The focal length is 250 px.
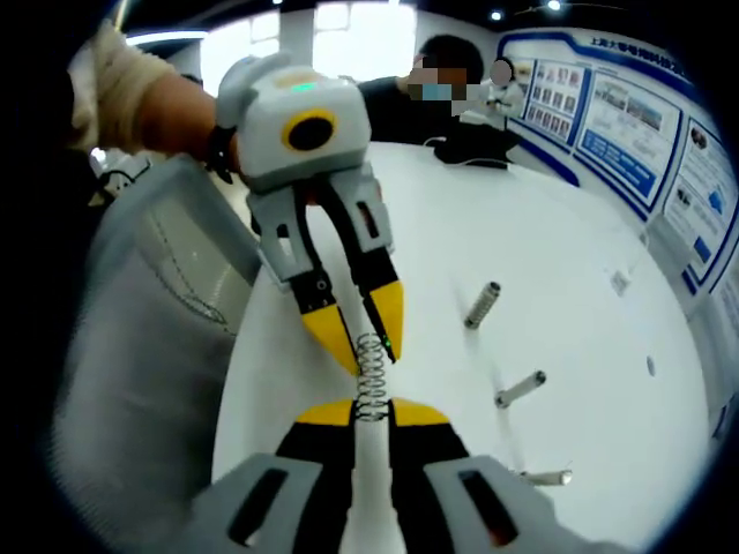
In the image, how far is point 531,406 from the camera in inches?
6.64

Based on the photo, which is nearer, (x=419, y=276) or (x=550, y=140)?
(x=419, y=276)

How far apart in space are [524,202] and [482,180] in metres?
0.110

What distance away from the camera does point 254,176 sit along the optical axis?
11.4 cm

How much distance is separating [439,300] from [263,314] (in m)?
0.178

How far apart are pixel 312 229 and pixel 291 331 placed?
0.511 ft

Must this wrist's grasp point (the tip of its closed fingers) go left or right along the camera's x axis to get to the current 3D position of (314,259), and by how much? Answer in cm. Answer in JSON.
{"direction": "left", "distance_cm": 3.8}

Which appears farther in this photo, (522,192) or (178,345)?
(522,192)

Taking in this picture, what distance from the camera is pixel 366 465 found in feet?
0.464

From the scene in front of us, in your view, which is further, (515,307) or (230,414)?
(515,307)

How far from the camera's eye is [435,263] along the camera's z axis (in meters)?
0.282

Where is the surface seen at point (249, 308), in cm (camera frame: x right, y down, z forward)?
(-12.5, 2.4, 22.5)

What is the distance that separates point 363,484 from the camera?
13.1 cm

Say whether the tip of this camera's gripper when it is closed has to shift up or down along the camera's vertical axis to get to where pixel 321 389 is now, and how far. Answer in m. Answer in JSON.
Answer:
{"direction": "down", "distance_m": 0.022}

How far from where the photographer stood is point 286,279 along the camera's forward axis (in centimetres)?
13.1

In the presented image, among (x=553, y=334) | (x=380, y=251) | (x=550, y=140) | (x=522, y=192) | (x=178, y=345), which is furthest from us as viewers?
(x=550, y=140)

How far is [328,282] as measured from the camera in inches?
5.41

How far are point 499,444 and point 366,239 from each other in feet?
0.631

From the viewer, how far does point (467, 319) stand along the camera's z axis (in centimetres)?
22.6

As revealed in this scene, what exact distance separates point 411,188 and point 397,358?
34.8 cm

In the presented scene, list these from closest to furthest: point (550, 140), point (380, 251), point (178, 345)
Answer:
point (380, 251)
point (178, 345)
point (550, 140)

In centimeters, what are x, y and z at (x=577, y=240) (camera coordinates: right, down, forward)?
(42.3, -9.3, 36.3)

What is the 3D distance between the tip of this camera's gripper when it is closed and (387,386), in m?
0.063

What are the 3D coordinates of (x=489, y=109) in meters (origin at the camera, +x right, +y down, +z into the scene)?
(1.101, -1.674, 1.657)

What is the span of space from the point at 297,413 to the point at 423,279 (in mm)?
185

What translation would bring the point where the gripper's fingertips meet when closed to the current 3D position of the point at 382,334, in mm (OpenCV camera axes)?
(2, -33, 14)

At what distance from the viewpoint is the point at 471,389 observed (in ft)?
0.602
